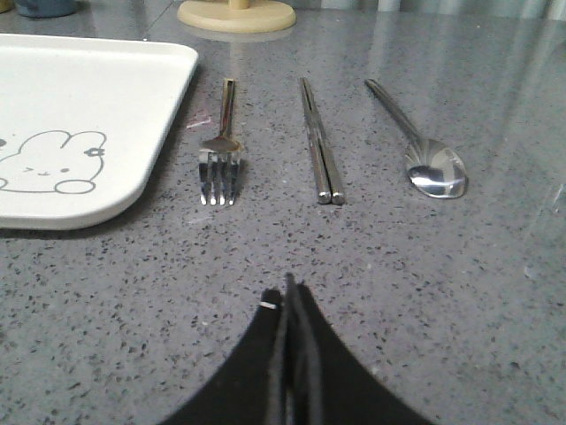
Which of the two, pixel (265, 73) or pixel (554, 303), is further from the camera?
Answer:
pixel (265, 73)
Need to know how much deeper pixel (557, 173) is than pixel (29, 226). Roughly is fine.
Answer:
3 inches
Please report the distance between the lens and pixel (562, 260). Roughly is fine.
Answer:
8 inches
